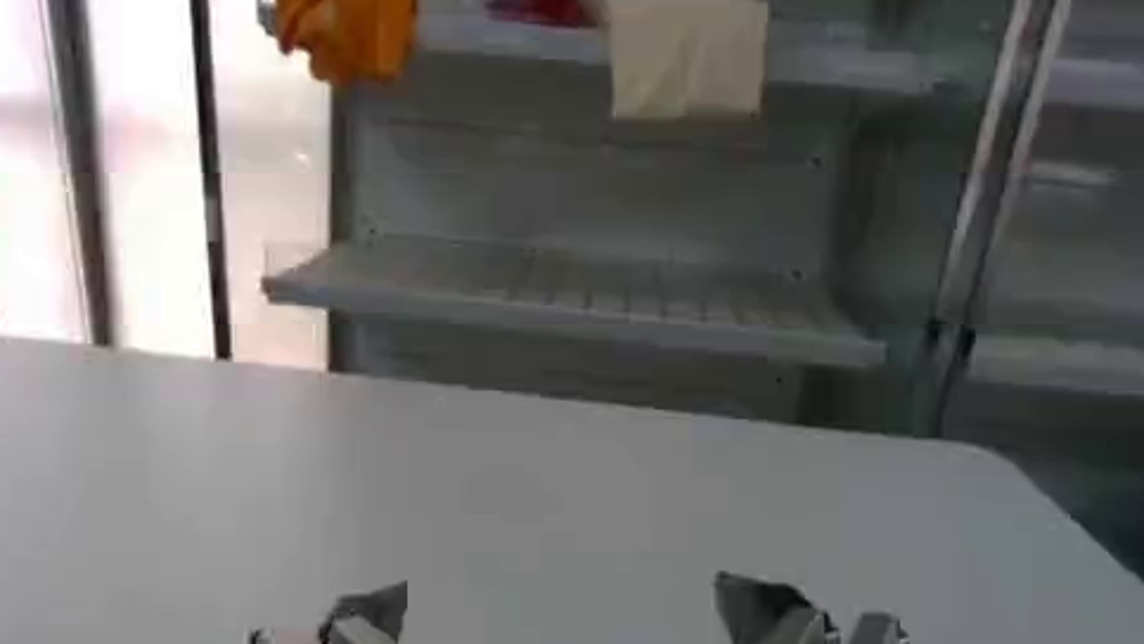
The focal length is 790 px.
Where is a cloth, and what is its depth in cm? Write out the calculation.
Location: (685, 29)
Opposite edges: (612, 53), (763, 53)
Size in pixels = 763 - 612 = 151 px
Physical size ~ 19.1 cm
Depth = focal length * physical size / size in pixels = 790 * 19.1 / 151 = 99.9 cm
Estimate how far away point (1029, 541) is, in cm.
45.0
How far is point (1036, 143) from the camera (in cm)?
127.6
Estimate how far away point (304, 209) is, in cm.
170.8
